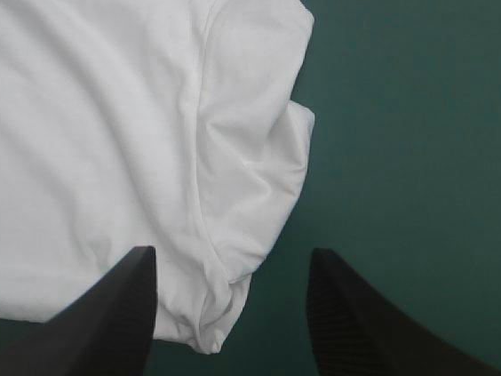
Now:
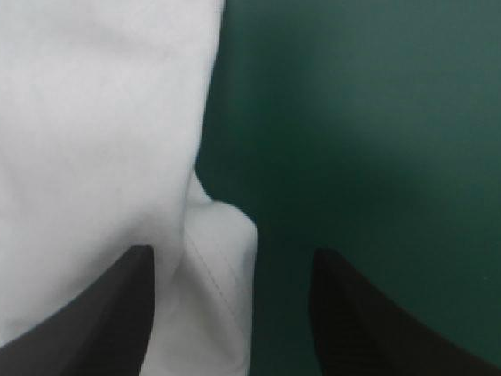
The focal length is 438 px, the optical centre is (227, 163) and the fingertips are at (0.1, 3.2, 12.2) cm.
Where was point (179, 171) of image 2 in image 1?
[291, 75]
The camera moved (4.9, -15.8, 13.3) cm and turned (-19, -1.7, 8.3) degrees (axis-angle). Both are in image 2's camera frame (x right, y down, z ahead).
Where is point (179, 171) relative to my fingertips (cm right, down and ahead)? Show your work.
In image 1: (291, 75)
Lens distortion: small
Corrected for the turn = (291, 75) rotated by (19, 1.7, -8.3) degrees = (287, -105)
Parallax in y = -105 - 171 = -276 px
Pixels from centre = -105 - 163 = -268 px
Depth = (focal length × move down - pixels from centre × move ahead) / parallax = (438 × (-15.8) - (-268) × 13.3) / (-276) = (-6920.4 - (-3564.4)) / (-276) = -3356 / (-276) = 12.2 cm
Right of the camera = (x - centre x) × depth / focal length = (179 - 227) × 12.2 / 438 = -1.3 cm
Down from the camera = (y - centre y) × depth / focal length = (171 - 163) × 12.2 / 438 = 0.2 cm
Offset = (right, down, depth) - fingertips = (-1.3, 0.2, 12.2) - (0.1, 3.2, 12.2) = (-1.4, -3.0, 0.0) cm
Between the fingers? no
